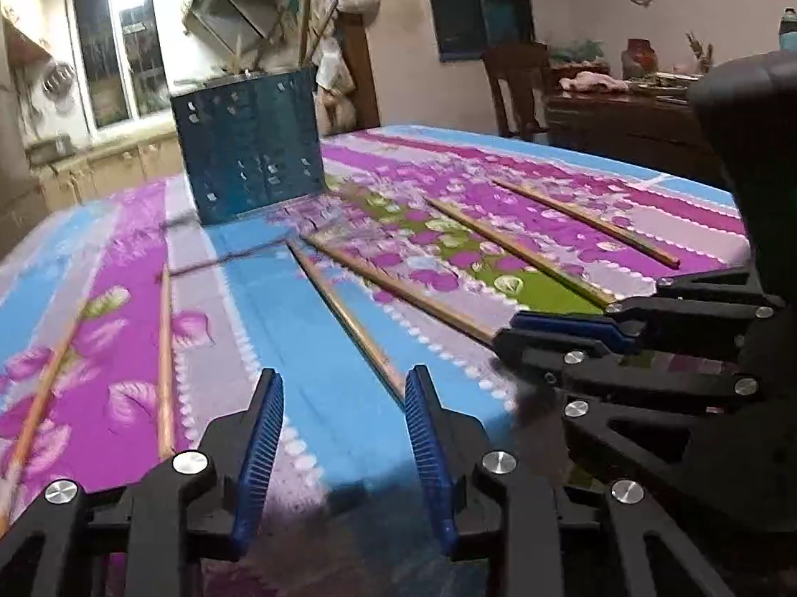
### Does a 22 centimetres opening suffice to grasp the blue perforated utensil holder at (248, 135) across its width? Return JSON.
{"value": true}

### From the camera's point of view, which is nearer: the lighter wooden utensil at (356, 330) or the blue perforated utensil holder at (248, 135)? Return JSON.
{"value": "lighter wooden utensil"}

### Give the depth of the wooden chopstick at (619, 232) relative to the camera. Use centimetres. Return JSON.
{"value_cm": 26.9}

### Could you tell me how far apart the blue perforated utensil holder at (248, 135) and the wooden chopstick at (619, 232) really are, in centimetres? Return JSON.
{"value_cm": 34.6}

